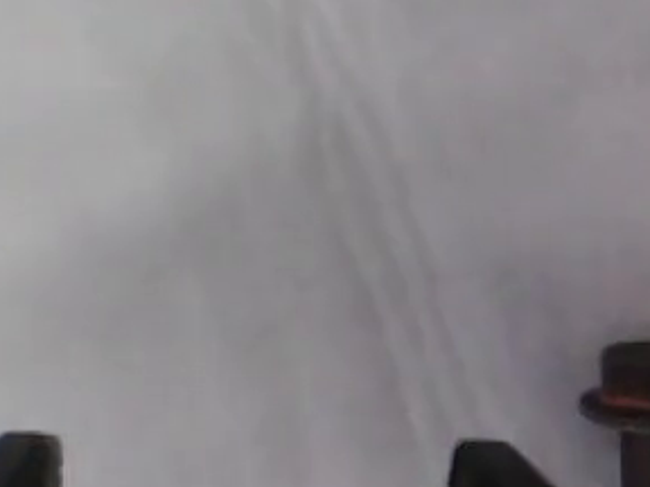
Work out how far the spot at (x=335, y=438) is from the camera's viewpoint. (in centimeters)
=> I'd estimate 17.6 centimeters.
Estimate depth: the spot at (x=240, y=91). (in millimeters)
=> Estimated at 173 millimeters.
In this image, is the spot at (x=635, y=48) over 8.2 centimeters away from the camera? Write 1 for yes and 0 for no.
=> 1
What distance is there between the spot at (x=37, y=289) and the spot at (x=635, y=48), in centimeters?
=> Somewhere around 9.9 centimeters.
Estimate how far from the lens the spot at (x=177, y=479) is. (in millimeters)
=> Its depth is about 176 millimeters.
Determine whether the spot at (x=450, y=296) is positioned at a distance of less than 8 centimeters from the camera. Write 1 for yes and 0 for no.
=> 0
